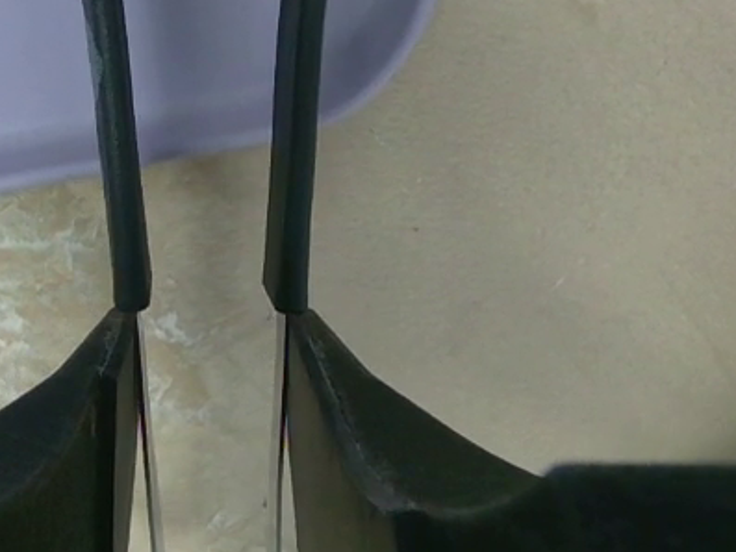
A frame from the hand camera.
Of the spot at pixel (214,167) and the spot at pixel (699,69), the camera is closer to the spot at pixel (214,167).
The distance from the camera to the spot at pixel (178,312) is 6.9 inches.
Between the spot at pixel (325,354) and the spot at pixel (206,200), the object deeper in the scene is the spot at pixel (206,200).
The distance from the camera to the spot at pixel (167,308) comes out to 6.9 inches.
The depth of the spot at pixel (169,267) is 6.8 inches.
